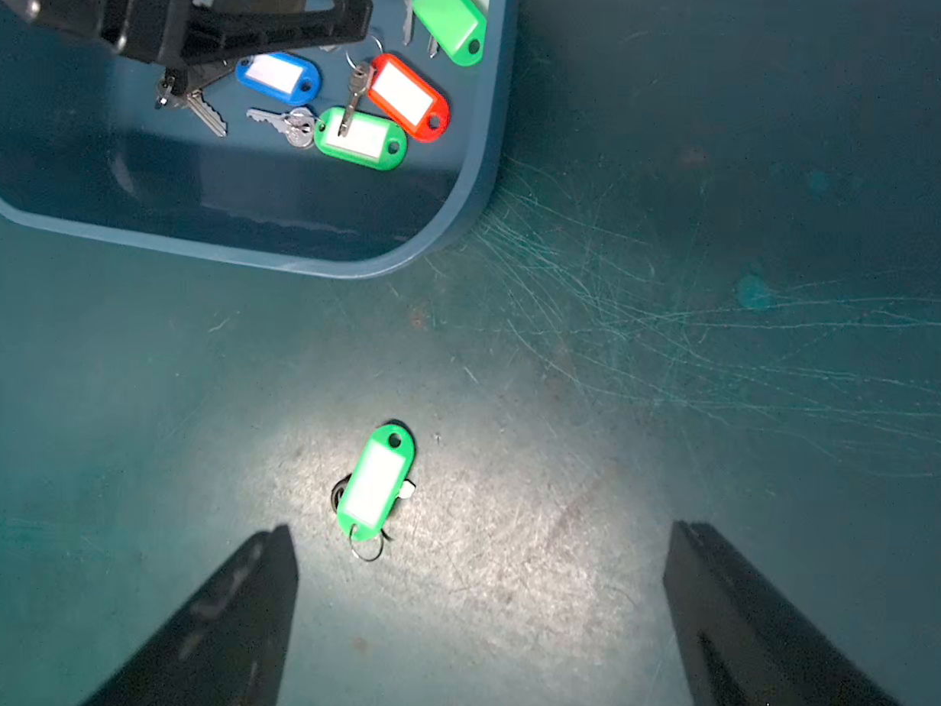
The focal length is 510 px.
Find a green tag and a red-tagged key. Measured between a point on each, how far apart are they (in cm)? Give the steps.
Green tag: at (376, 484), depth: about 23.3 cm
Red-tagged key: at (402, 93), depth: about 24.0 cm
Offset across the image: about 16.8 cm
Depth offset = 24.0 - 23.3 = 0.7 cm
Straight-line distance = sqrt(offset across the image^2 + depth offset^2) = sqrt(16.8^2 + 0.7^2) = 16.8 cm
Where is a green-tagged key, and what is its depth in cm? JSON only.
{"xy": [371, 144], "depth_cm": 24.3}
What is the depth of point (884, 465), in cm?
18.9
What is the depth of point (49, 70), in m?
0.26
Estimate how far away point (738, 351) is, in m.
0.20
